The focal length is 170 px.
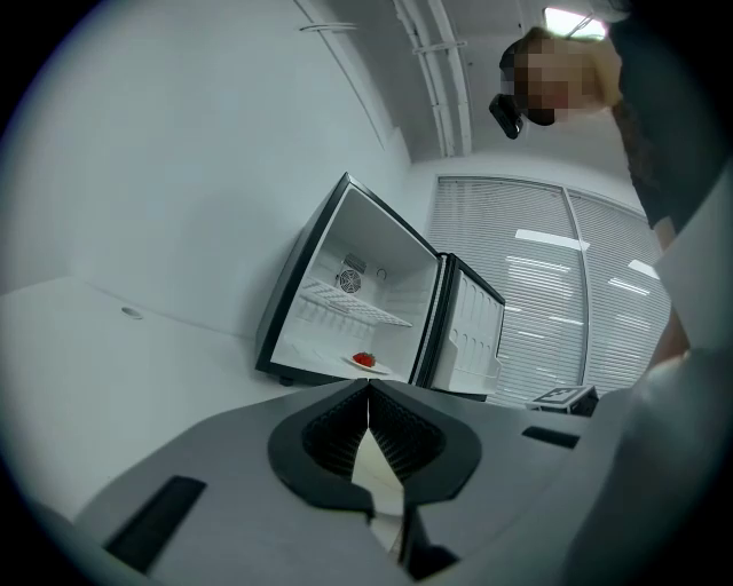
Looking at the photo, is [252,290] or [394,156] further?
[394,156]

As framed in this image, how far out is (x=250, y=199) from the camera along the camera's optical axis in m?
0.457

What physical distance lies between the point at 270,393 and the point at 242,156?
667 mm

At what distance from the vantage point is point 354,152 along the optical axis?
0.813 metres

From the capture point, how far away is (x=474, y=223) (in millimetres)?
1142

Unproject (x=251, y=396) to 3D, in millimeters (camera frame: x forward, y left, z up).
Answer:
(222, 183, -165)

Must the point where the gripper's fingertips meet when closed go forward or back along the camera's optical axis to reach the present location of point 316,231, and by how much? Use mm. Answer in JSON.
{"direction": "forward", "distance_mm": 218}

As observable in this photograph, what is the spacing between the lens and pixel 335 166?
2.369 ft

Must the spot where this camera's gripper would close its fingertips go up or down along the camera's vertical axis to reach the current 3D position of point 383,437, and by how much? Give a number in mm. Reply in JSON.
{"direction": "down", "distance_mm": 33}

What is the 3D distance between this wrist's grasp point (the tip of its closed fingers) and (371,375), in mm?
347

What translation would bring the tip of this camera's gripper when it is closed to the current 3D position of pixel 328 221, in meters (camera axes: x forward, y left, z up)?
(0.230, 0.087, 0.205)

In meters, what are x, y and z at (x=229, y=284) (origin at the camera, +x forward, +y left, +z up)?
(0.450, 0.419, 0.029)

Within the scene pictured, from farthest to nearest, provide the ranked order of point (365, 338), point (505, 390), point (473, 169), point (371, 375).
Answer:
point (473, 169), point (505, 390), point (365, 338), point (371, 375)

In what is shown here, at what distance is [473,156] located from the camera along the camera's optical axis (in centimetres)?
121.3

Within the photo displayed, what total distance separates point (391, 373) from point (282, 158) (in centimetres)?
83.9

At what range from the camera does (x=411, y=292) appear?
0.593 meters

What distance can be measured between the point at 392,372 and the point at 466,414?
1.565ft

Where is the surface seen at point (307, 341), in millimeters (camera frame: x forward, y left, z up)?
(512, 182, -150)

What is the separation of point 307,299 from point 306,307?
0.025 meters

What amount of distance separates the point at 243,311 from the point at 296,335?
0.656 feet

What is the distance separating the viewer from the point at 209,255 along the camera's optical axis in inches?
15.21

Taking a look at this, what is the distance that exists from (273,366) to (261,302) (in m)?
0.346

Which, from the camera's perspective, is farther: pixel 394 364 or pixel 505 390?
pixel 505 390

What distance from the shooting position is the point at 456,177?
4.112 feet

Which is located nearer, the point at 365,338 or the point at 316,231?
the point at 316,231

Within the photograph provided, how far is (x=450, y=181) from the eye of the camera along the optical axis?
4.278ft

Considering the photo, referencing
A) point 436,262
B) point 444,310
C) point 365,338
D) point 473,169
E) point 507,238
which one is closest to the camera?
point 444,310
